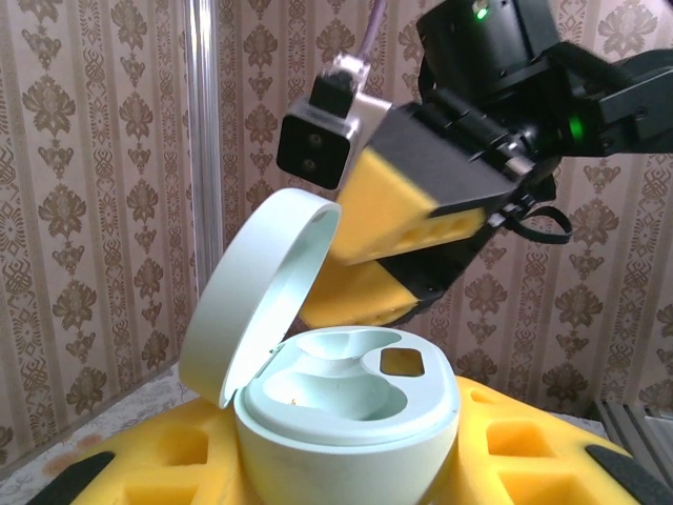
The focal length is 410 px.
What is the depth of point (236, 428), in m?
0.078
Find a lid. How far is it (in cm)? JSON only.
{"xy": [260, 283], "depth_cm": 6.9}
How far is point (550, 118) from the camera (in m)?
0.243
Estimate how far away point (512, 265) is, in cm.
66.3
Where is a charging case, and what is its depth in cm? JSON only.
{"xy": [307, 455], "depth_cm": 6.6}
